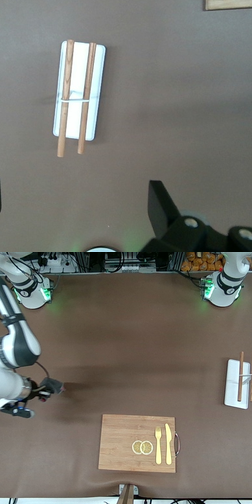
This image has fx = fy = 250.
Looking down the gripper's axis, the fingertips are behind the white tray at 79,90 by 40.9 centimetres.
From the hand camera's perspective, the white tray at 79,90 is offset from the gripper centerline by 4.7 centimetres up.
